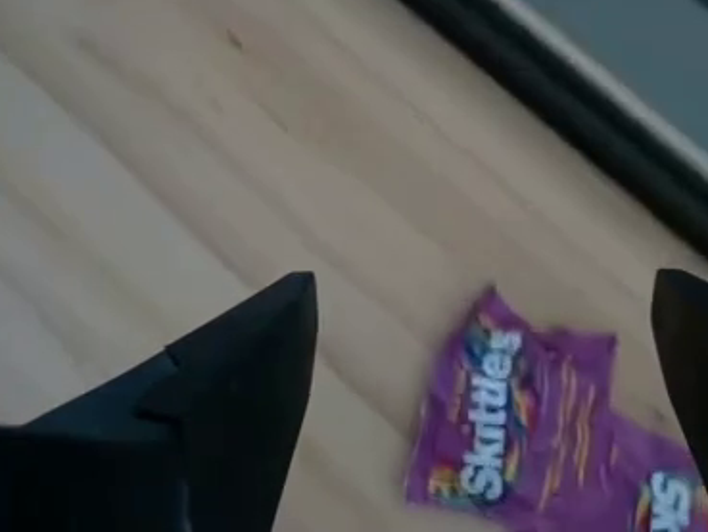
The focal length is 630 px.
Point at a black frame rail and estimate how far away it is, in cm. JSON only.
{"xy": [563, 83], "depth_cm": 25.6}
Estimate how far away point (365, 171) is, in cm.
24.6
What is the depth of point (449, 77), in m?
0.27
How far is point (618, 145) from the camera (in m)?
0.25
